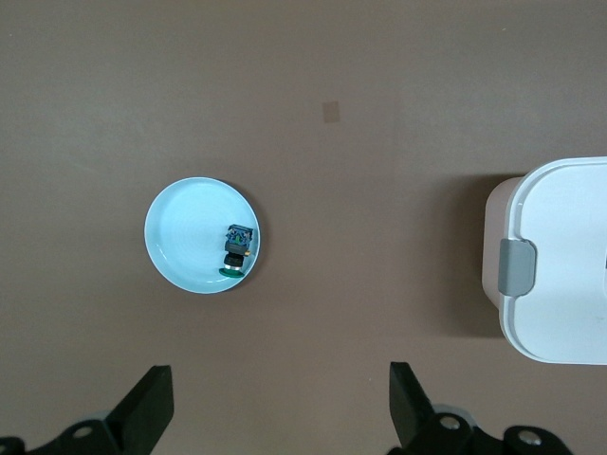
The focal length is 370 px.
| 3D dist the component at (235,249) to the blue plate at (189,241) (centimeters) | 8.9 |
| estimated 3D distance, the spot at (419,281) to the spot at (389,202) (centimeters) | 13.3 |
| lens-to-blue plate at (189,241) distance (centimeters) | 58.9 |
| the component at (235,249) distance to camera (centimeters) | 55.6 |
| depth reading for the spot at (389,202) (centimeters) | 55.9 |
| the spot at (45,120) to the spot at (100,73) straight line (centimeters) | 11.9 |
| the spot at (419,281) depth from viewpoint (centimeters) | 57.4 |
